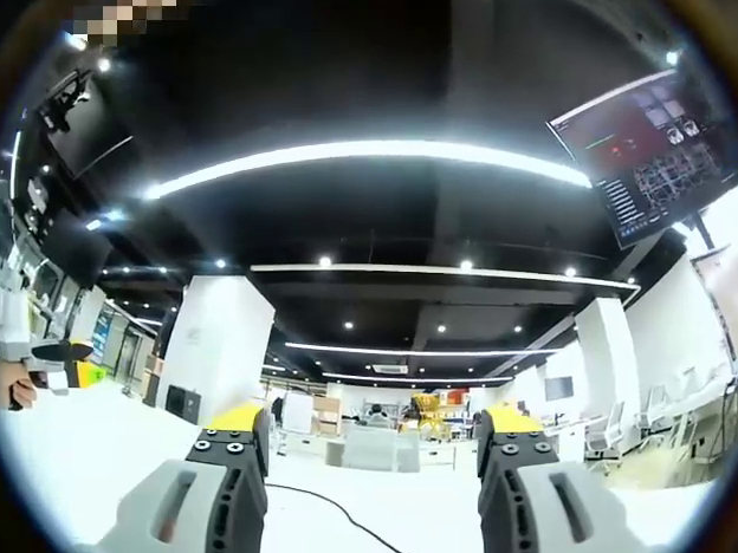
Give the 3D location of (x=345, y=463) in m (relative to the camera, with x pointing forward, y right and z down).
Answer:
(1.152, -0.139, 1.090)

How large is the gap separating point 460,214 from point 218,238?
10.744ft

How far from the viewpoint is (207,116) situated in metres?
1.66

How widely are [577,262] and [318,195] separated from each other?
3.59 m

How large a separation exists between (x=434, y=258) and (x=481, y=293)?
3.488ft

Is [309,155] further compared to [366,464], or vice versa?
[309,155]

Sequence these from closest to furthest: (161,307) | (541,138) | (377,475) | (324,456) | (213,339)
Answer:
(377,475) → (541,138) → (324,456) → (213,339) → (161,307)

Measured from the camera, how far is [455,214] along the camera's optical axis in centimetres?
252.4

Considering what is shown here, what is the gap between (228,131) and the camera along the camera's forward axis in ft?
6.05

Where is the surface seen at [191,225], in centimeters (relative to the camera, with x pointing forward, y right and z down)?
(294.5, -261.9, -79.8)

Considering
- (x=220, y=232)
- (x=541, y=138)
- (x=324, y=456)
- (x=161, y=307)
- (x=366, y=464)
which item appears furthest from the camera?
(x=161, y=307)

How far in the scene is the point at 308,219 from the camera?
2860mm

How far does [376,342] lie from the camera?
5.34 m

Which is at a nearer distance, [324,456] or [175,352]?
[324,456]

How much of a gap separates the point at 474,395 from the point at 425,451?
12.916 feet

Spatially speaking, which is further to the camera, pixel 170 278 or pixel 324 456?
pixel 170 278

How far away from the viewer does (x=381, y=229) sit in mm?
2878

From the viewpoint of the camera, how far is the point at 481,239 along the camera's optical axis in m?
2.75

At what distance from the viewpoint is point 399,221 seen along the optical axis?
274.6 centimetres

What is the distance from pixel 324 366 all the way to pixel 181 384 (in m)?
3.29

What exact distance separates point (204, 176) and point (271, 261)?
1.99m

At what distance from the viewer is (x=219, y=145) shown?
6.448 ft

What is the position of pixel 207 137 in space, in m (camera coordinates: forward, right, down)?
(1.862, -1.643, -1.451)
